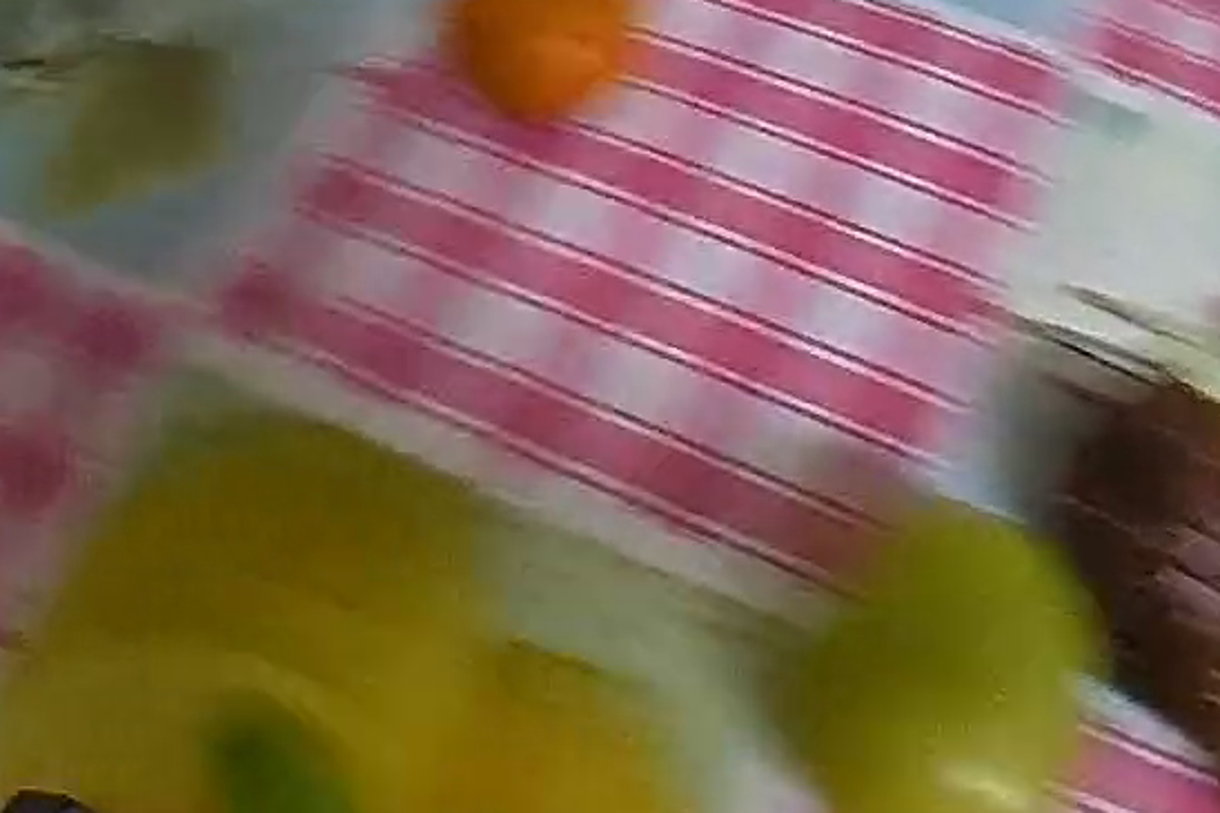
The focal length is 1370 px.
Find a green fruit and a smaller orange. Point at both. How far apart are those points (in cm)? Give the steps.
Green fruit: at (929, 709), depth ≈ 16.3 cm
Smaller orange: at (544, 16), depth ≈ 22.6 cm
Gap across the image ≈ 11.6 cm
Depth gap = 22.6 - 16.3 = 6.3 cm
Total distance = √(gap across the image² + depth gap²) = √(11.6² + 6.3²) = 13.2 cm
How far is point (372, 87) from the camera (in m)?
0.249
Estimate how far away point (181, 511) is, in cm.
20.4
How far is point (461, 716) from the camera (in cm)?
19.2
